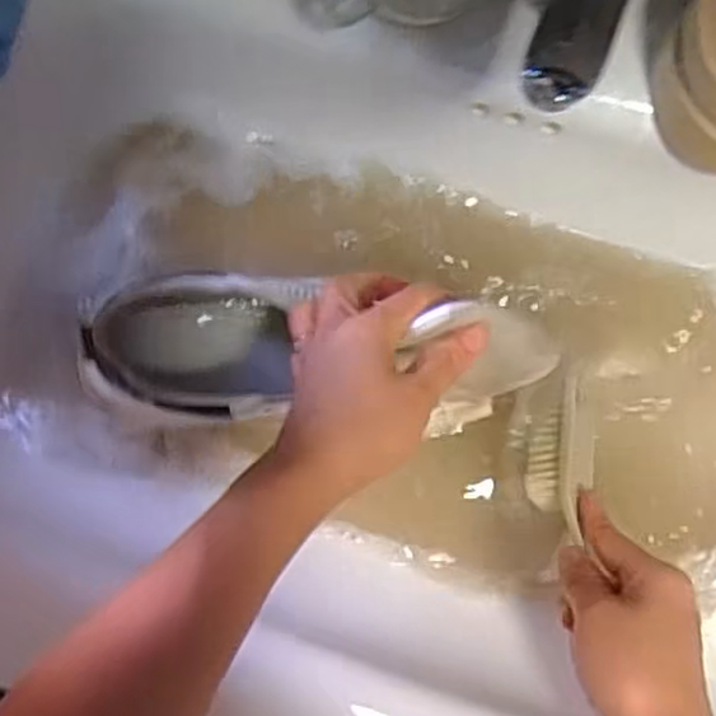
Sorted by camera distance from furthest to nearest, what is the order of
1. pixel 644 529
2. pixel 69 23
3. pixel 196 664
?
pixel 644 529 > pixel 69 23 > pixel 196 664

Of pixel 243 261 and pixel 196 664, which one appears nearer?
pixel 196 664

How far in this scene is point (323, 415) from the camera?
1.177ft

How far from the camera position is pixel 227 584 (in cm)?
32.0

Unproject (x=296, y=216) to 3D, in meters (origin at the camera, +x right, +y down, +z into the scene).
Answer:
(-0.041, -0.090, 0.549)

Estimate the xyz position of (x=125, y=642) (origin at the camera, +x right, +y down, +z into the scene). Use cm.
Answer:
(-8.2, 10.2, 28.6)

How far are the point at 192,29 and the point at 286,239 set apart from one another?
0.139m

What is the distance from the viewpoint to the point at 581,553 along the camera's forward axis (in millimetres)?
473

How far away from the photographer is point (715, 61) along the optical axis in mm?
424

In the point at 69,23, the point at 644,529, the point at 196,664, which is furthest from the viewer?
the point at 644,529

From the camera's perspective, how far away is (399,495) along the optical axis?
0.537 meters

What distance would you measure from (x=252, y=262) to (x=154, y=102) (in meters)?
0.117

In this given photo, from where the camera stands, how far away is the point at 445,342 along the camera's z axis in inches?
16.00

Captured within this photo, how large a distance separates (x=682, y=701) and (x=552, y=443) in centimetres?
16.6

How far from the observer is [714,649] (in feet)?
1.751

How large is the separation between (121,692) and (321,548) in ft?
0.809

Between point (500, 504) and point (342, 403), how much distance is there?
205mm

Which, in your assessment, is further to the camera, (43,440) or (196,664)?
(43,440)

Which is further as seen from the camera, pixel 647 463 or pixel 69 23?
pixel 647 463

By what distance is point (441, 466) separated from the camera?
21.25 inches

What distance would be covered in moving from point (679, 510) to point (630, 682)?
0.173m

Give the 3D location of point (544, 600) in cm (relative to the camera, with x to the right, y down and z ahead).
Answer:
(10.6, 14.4, 51.5)

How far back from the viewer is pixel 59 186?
516mm
